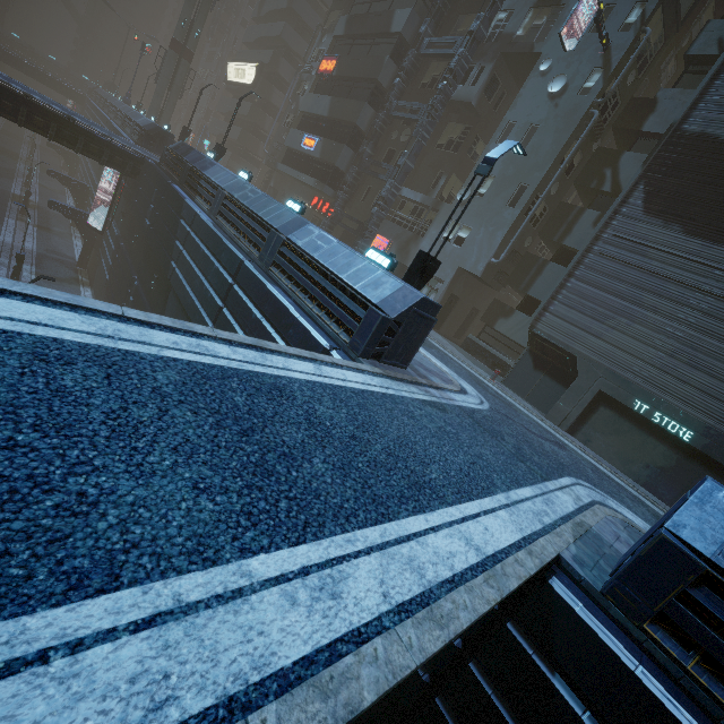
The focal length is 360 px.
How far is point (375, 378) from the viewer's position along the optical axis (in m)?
8.03

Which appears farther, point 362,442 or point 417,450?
point 417,450

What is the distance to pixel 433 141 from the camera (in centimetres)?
2628

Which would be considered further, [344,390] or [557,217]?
[557,217]

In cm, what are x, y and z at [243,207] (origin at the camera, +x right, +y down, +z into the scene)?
(-465, -607, 1423)

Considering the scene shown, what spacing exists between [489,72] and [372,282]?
71.8 feet

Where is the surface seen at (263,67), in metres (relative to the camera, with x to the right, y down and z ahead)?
(-11.54, -34.37, 42.22)

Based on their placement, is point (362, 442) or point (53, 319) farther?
point (362, 442)

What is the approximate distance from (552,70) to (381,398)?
2286 cm

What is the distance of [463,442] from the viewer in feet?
24.0

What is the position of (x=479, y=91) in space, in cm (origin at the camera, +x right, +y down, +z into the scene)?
(733, -1697, 2267)

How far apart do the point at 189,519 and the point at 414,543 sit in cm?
225

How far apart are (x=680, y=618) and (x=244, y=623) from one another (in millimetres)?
5268

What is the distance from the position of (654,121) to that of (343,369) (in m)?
20.9

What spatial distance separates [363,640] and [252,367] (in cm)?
373

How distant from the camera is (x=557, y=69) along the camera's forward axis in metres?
19.4

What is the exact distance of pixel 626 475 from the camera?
13.6 m

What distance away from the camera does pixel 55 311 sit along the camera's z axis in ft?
13.3

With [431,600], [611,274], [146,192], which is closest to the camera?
[431,600]

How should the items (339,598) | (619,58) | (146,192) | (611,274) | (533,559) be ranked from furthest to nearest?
(146,192) > (619,58) > (611,274) > (533,559) > (339,598)

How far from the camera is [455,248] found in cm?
2178

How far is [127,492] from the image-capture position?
259cm

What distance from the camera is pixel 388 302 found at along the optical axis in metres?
8.78
